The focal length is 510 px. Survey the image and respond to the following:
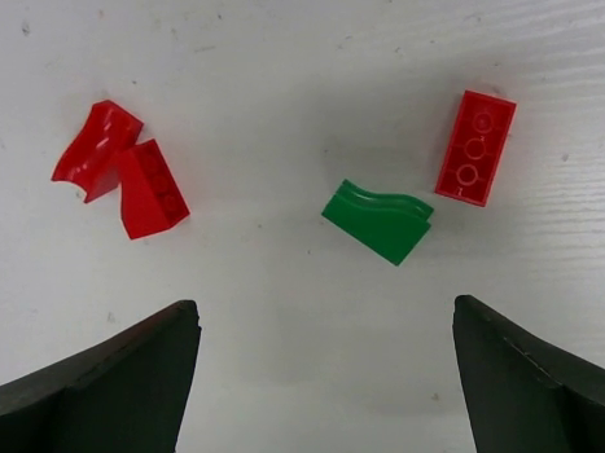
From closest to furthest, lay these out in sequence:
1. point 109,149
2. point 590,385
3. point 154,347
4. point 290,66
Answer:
point 590,385, point 154,347, point 290,66, point 109,149

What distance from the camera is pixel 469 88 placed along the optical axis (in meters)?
0.15

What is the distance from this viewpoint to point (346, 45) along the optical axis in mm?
161

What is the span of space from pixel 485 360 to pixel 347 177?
0.281 ft

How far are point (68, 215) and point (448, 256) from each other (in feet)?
0.51

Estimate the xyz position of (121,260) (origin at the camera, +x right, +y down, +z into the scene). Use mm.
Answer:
(-77, 15, 224)

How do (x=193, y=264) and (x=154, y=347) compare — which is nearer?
(x=154, y=347)

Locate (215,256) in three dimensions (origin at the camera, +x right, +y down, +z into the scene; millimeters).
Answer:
(-34, 12, 208)

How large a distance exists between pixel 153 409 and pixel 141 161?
9.8 cm

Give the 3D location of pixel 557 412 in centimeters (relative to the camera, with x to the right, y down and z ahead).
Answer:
(3.8, 2.8, 7.3)

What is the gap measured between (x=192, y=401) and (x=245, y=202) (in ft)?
0.37

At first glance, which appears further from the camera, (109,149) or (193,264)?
(193,264)

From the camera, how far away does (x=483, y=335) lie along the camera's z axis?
0.11 meters

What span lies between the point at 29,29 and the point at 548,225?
0.19 meters

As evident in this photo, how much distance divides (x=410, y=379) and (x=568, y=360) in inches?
4.80

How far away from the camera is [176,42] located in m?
0.18

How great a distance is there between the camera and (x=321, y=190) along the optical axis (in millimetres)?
183

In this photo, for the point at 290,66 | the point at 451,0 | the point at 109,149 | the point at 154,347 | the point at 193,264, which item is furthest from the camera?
the point at 193,264

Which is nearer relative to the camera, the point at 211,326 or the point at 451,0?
the point at 451,0

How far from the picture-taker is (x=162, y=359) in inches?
4.77

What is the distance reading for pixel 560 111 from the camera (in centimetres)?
15.0

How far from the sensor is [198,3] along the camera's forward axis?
17.0cm

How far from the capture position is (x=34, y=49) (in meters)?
0.19
